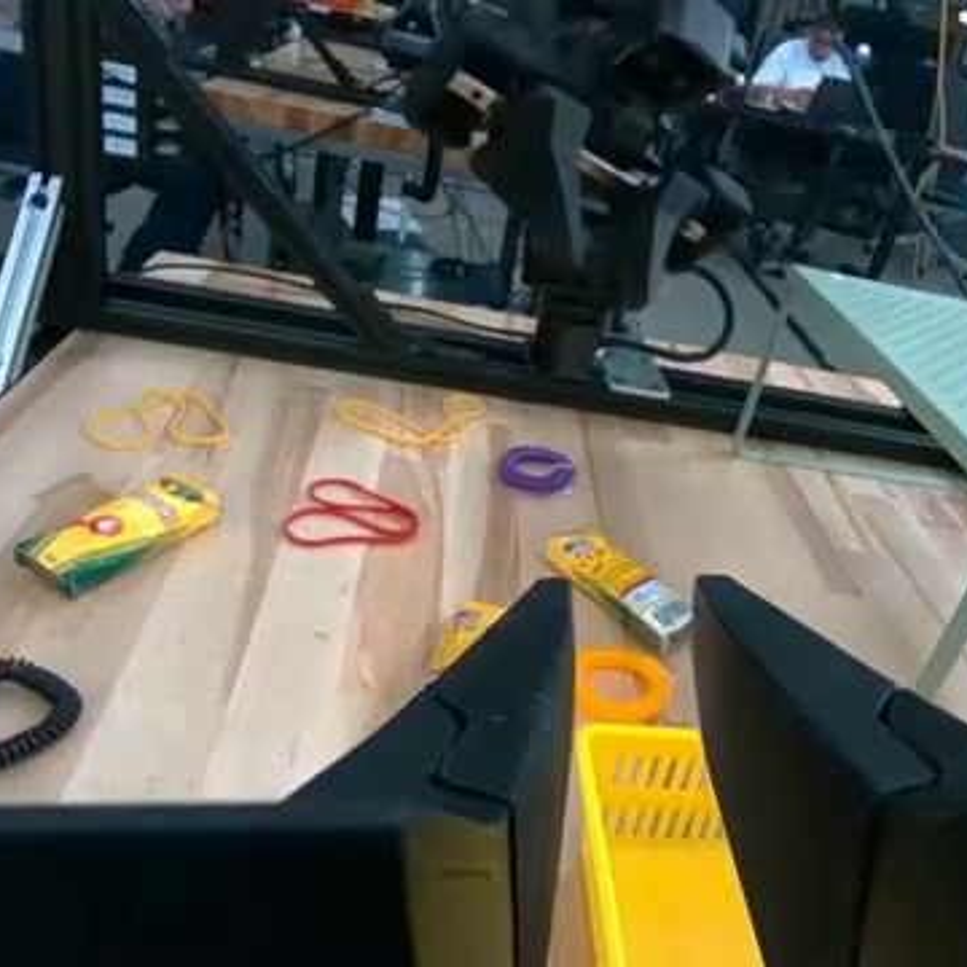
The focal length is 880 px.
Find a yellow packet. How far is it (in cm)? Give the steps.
Pixel: (84, 551)
Opposite edges: (38, 574), (208, 489)
Size in pixels = sqrt((208 - 38)**2 + (574 - 489)**2) = 190 px
True size ~ 9.3 cm
Distance = focal length * true size / size in pixels = 880 * 9.3 / 190 = 43.1 cm
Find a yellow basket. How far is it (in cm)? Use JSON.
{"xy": [670, 917], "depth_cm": 32.4}
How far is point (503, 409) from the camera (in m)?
0.666
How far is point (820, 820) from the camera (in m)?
0.071
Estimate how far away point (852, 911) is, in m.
0.065
